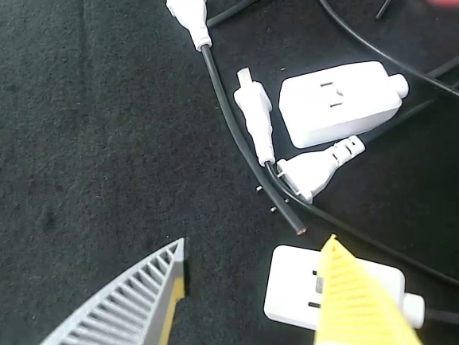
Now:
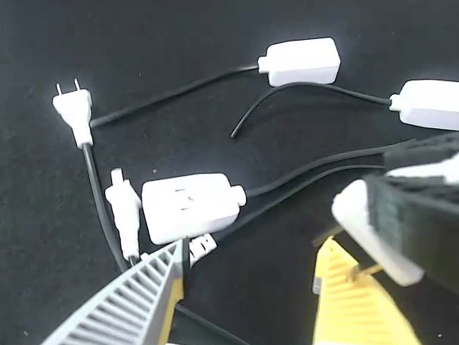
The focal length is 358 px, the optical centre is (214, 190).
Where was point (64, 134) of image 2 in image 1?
[181, 38]
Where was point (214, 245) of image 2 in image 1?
[362, 148]
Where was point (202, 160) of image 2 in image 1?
[340, 50]
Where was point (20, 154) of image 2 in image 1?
[141, 64]
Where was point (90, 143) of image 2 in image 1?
[209, 43]
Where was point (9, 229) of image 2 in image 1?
[141, 139]
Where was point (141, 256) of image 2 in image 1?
[277, 162]
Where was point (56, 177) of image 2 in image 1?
[178, 84]
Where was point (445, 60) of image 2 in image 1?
out of view
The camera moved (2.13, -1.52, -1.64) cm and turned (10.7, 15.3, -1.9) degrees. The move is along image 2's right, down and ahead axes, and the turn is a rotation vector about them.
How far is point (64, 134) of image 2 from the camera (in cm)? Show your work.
Same point in image 1: (181, 38)
Lens distortion: small
Without the rotation = (181, 38) rotated by (-10.7, -15.3, 1.9) degrees = (89, 103)
Parallax in y = 103 - 134 = -31 px
Pixels from centre = 103 - 190 = -87 px
Depth = (focal length * move down - pixels from centre * move ahead) / parallax = (358 * (-1.52) - (-87) * (-1.64)) / (-31) = (-544.16 - 142.68) / (-31) = -686.84 / (-31) = 22.2 cm
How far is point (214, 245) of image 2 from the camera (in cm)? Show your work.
Same point in image 1: (362, 148)
Lens distortion: small
Without the rotation = (362, 148) rotated by (-10.7, -15.3, 1.9) degrees = (259, 219)
Parallax in x = 259 - 214 = 45 px
Pixels from centre = 259 - 214 = 45 px
Depth = (focal length * move right - pixels from centre * move ahead) / parallax = (358 * 2.13 - 45 * (-1.64)) / 45 = (762.54 - (-73.8)) / 45 = 836.34 / 45 = 18.6 cm
